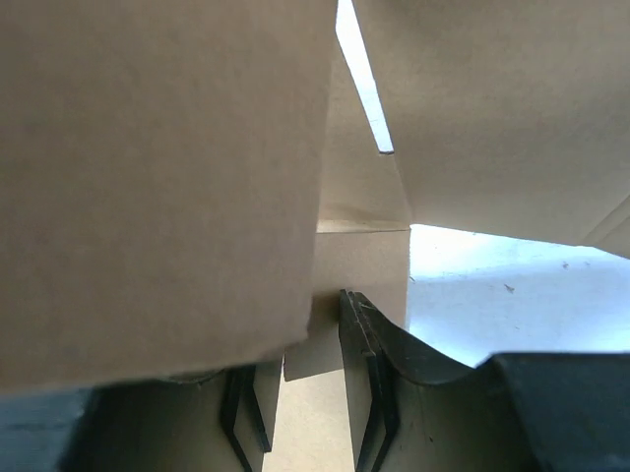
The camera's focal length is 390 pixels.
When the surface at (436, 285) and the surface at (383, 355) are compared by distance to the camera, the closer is the surface at (383, 355).
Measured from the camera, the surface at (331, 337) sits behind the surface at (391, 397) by 3.3 inches.
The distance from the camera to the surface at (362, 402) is 4.0 inches.
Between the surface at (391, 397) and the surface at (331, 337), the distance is 3.3 inches.
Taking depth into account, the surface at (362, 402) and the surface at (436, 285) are 3.0 inches apart.
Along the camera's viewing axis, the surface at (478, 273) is 6.1 inches out.
